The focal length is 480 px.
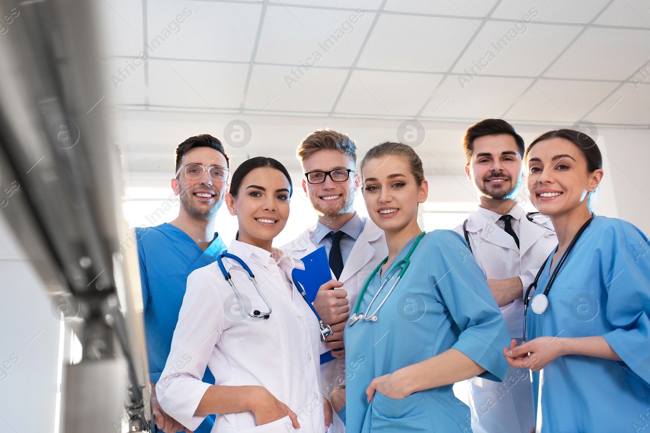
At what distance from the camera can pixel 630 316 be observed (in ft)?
3.53

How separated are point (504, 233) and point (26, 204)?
67.3 inches

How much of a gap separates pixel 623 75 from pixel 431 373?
4.24m

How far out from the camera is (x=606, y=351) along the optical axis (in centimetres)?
104

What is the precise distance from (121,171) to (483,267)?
162cm

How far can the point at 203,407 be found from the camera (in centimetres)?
96

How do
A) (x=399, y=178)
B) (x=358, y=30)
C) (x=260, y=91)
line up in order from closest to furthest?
(x=399, y=178) < (x=358, y=30) < (x=260, y=91)

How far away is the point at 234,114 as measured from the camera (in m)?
4.44

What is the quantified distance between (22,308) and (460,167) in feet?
14.7

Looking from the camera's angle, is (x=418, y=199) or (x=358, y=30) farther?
(x=358, y=30)

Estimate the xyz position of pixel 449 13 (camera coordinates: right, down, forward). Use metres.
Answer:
(0.87, -1.42, 3.35)

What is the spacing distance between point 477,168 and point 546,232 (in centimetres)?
35

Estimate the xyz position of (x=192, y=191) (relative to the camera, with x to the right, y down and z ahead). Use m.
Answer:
(-0.49, -0.09, 1.77)

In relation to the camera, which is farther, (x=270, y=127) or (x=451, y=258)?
(x=270, y=127)

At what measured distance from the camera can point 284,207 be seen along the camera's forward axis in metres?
1.33

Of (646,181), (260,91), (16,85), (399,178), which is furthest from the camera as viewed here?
(646,181)

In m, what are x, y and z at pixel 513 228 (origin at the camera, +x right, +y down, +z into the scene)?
(0.72, 0.04, 1.82)

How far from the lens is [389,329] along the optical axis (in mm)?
1129

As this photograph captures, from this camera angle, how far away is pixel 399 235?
132 centimetres

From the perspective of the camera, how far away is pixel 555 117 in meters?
4.83

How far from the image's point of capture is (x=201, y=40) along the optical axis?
11.3ft

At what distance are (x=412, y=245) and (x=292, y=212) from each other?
364 centimetres
